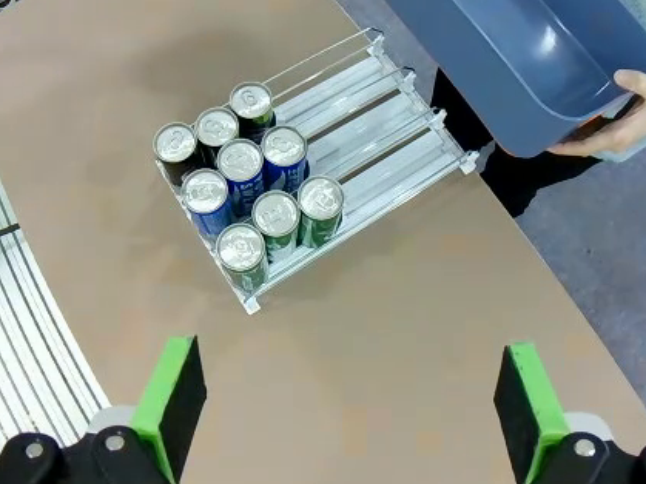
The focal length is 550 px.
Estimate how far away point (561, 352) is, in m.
0.71
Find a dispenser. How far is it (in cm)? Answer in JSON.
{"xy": [380, 119], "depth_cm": 79.6}
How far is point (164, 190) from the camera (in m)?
0.74
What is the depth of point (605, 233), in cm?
178.8
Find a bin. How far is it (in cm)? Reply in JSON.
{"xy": [511, 17], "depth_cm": 61.3}
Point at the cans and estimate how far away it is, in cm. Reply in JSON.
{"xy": [242, 193], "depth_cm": 61.8}
